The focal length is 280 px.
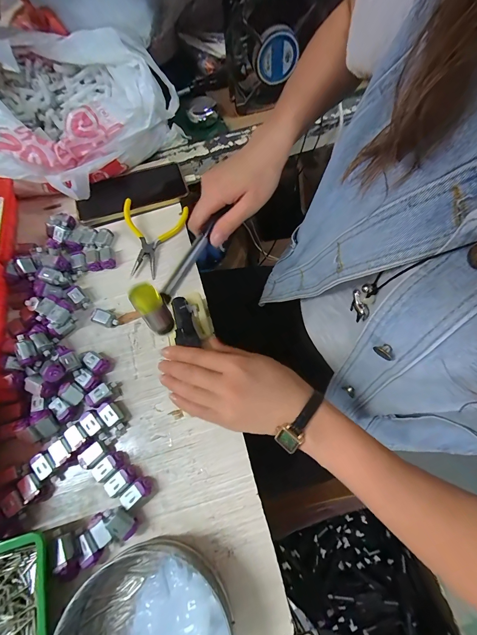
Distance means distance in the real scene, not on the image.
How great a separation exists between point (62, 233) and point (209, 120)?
333 mm

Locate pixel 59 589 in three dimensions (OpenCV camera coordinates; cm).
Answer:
(-15.8, 24.1, 25.1)

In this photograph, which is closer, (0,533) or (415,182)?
(415,182)

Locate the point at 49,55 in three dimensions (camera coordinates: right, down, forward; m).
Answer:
(-0.304, -0.422, 0.456)

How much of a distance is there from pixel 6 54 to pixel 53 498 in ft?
2.146

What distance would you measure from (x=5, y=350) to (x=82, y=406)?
11.5 centimetres

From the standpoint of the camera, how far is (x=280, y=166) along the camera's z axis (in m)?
0.296

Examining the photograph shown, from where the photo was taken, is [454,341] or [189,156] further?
[189,156]

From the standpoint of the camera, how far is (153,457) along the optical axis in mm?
300

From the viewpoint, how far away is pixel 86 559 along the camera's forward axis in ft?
0.846

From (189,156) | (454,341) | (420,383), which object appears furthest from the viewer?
(189,156)

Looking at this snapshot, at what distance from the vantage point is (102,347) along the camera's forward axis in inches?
13.76

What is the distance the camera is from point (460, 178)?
176mm

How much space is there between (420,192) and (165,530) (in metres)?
0.359

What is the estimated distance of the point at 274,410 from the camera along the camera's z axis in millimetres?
254

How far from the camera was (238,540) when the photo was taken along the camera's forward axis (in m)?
0.268

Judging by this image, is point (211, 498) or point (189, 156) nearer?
point (211, 498)

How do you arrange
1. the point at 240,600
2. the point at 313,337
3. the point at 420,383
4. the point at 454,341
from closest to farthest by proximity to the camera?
the point at 454,341 < the point at 420,383 < the point at 240,600 < the point at 313,337

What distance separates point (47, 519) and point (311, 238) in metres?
0.398

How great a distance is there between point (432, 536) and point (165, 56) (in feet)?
2.665

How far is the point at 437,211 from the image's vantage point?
190 millimetres

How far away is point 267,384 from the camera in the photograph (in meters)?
0.258

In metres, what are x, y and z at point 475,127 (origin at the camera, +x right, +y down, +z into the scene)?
(0.136, -0.110, 0.163)
